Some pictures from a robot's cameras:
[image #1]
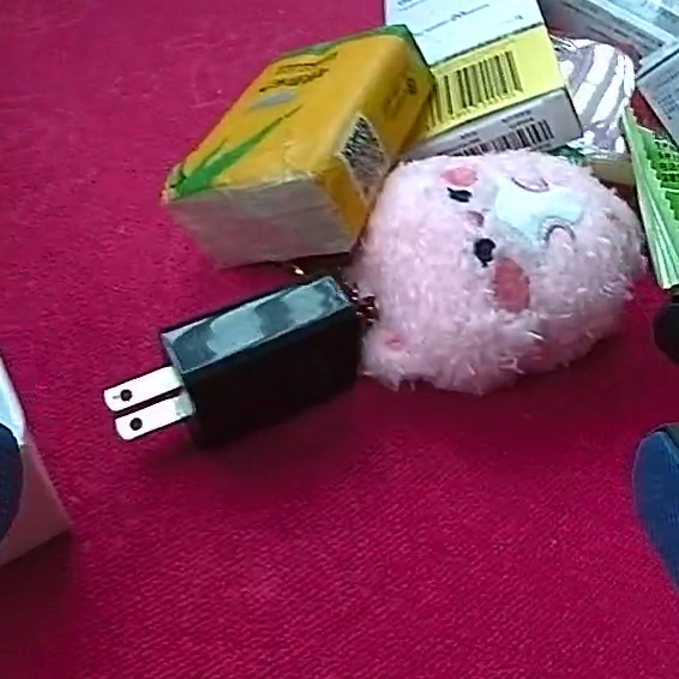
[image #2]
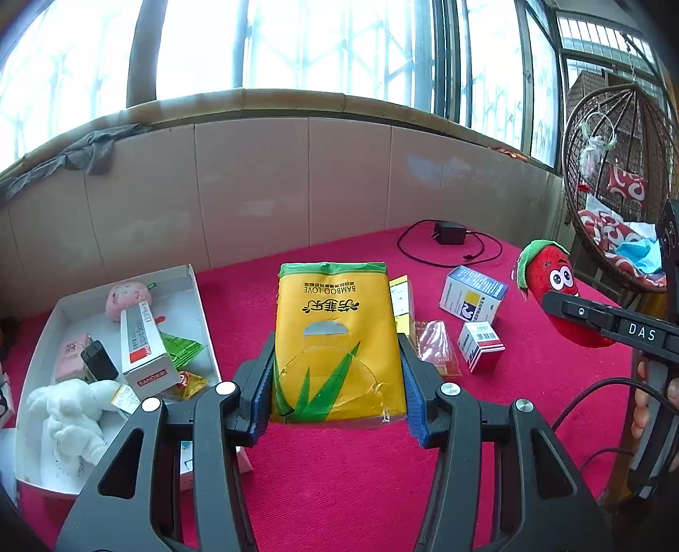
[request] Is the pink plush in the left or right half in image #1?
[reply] Right
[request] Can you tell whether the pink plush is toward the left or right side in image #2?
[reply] Left
